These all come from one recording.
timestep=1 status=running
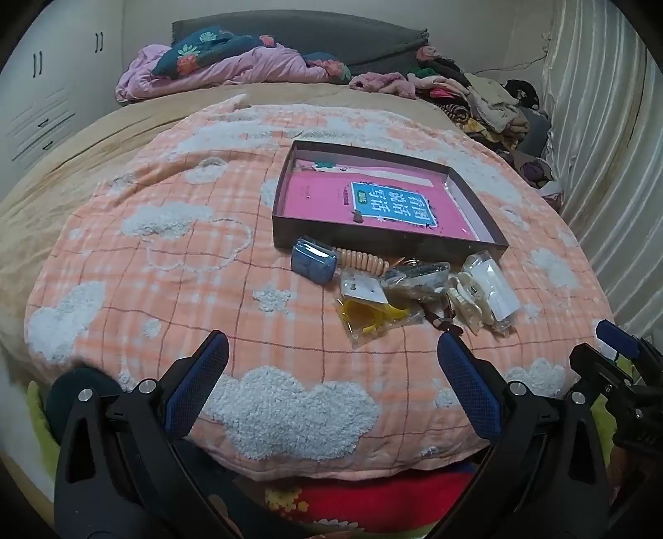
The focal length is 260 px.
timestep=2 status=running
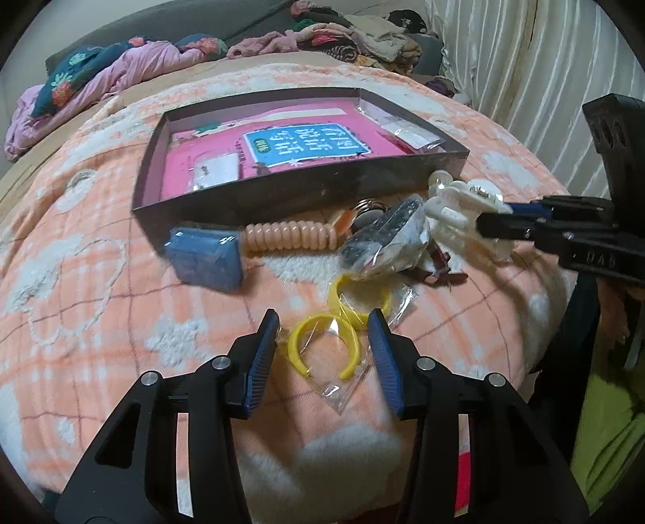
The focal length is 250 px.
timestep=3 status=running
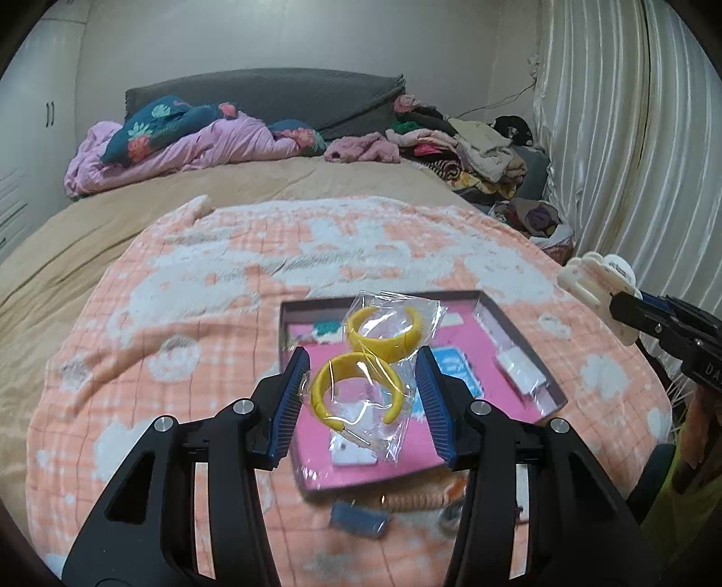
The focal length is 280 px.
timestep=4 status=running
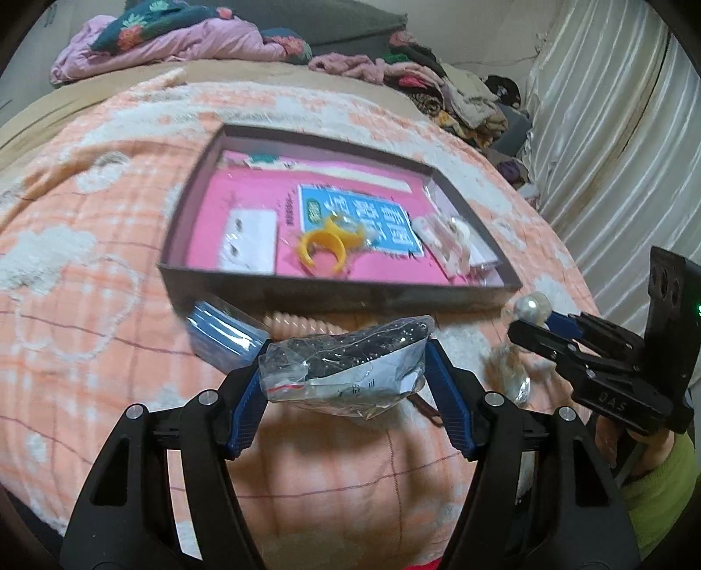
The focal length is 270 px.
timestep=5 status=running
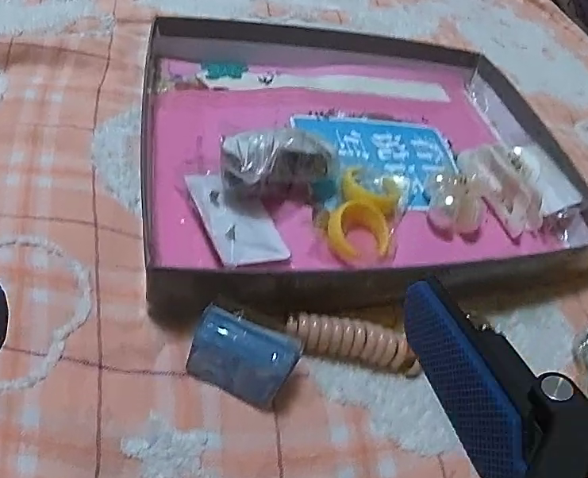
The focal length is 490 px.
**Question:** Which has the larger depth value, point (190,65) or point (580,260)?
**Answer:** Point (190,65).

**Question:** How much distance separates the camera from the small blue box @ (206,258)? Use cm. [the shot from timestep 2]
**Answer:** 12.0 cm.

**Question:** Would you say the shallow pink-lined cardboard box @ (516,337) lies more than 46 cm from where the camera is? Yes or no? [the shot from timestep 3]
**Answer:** No.

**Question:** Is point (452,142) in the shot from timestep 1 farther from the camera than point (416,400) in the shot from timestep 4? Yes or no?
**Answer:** Yes.

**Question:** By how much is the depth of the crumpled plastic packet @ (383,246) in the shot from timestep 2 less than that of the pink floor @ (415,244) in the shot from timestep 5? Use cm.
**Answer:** 15.9 cm.

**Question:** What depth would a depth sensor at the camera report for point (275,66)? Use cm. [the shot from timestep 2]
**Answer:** 60.8 cm.

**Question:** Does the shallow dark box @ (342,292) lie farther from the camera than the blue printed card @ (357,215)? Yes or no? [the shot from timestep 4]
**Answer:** No.

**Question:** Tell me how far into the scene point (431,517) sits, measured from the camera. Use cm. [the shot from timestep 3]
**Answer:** 17.8 cm.

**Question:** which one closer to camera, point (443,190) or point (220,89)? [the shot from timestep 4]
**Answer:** Point (443,190).

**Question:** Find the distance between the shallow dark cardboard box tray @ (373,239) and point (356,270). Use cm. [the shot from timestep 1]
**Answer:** 3.8 cm.

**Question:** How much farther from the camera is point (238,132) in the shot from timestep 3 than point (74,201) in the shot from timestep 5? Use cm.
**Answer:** 88.4 cm.

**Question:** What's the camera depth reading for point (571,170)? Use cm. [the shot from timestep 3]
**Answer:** 135.3 cm.

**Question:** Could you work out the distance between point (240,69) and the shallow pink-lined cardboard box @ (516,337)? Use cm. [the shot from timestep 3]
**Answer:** 231.4 cm.

